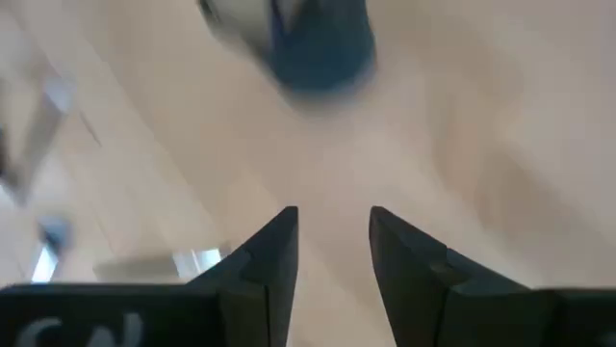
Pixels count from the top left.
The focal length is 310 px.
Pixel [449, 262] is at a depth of 7cm.
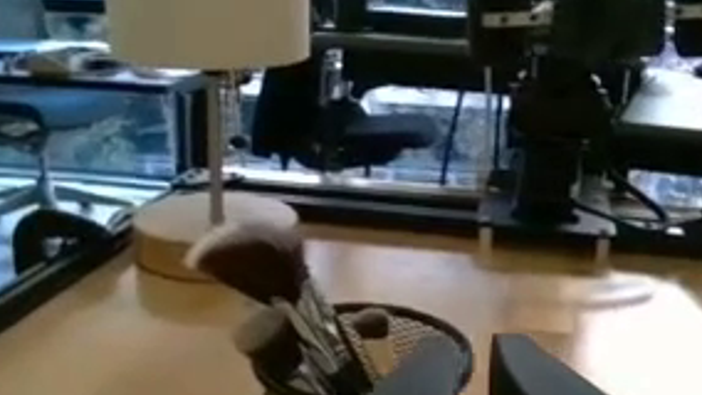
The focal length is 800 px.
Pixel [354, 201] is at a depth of 82cm.
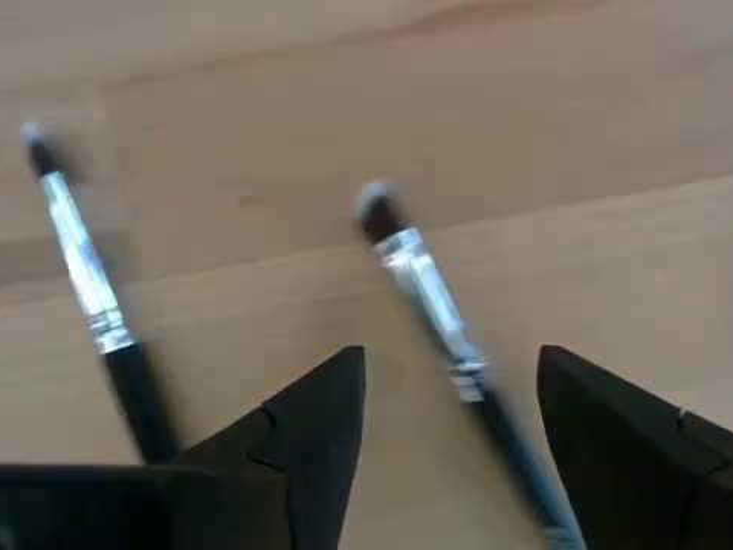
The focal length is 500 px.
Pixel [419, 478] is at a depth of 12cm.
